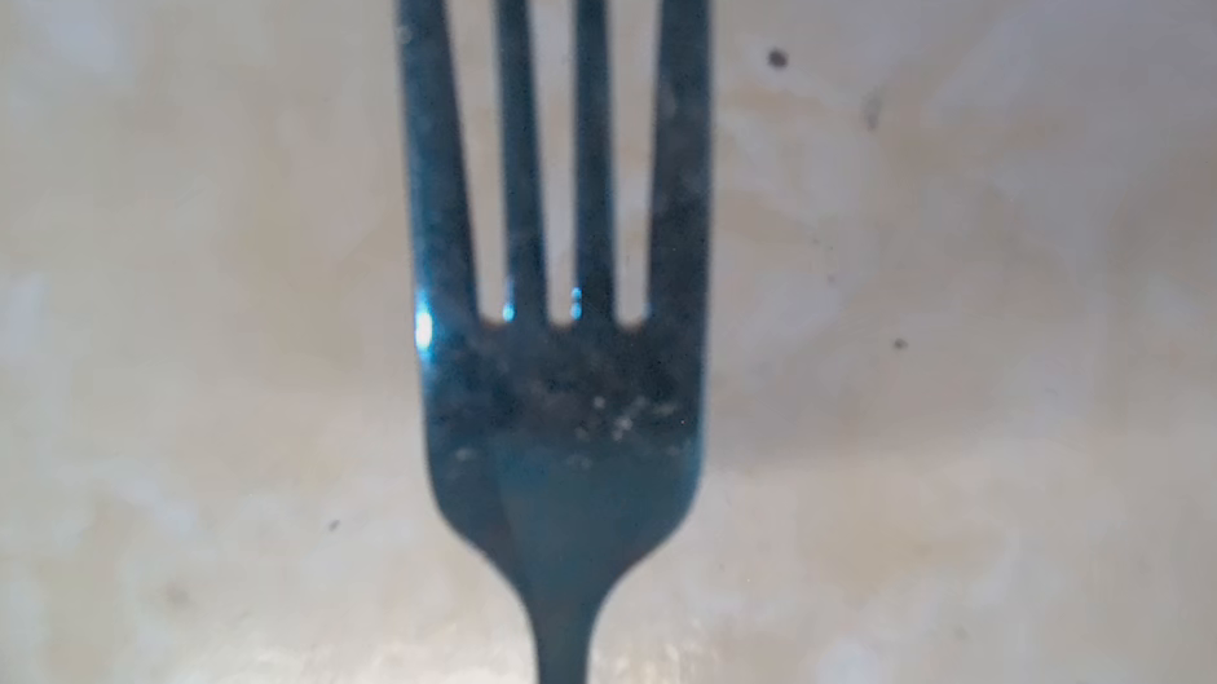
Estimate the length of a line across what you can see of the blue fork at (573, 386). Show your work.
Physical span ≈ 2.9 cm
Edges: (424, 396), (701, 379)
Span in pixels = √((701 − 424)² + (396 − 379)²) = 278 px
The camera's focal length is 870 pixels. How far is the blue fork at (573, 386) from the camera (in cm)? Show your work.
Depth = focal length × physical span / span in pixels = 870 × 2.9 / 278 = 9.1 cm
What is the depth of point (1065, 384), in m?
0.122
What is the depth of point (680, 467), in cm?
9.1
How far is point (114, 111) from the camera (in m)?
0.122
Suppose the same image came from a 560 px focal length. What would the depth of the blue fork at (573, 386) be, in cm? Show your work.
Depth = focal length × physical span / span in pixels = 560 × 2.9 / 278 = 5.8 cm
